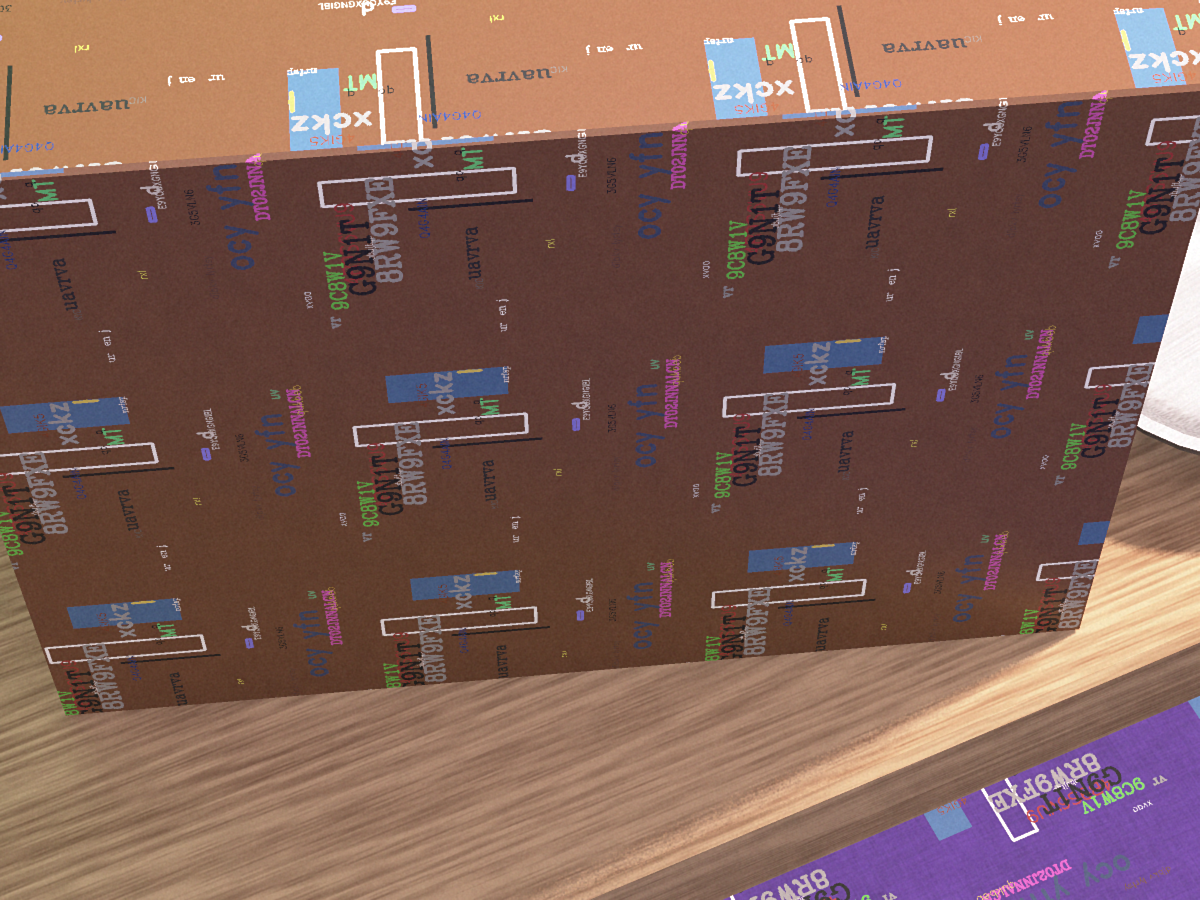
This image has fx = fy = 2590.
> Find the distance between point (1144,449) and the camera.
54.6 cm
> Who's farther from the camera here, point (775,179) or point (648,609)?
point (648,609)
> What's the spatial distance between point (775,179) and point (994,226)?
3.9 cm
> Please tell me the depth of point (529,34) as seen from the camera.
39.6 cm
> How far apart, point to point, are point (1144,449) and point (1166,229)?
13.6 cm
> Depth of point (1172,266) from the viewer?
42.4 cm
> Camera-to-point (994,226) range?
41.2 cm
